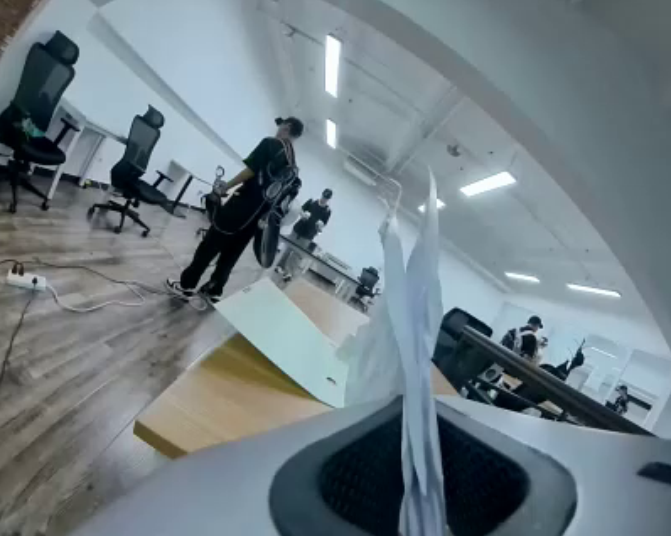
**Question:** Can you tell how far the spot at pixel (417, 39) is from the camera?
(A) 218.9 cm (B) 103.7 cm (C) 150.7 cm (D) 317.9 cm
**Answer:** B

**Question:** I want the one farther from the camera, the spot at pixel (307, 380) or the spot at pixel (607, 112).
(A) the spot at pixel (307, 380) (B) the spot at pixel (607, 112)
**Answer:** B

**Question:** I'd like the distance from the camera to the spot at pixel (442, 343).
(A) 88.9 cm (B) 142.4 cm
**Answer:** B

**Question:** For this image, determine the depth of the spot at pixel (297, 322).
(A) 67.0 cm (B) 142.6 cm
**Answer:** A

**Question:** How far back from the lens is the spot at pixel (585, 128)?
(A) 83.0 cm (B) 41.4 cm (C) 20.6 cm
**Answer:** A

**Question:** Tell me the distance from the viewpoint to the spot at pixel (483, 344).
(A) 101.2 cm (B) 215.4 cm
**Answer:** A

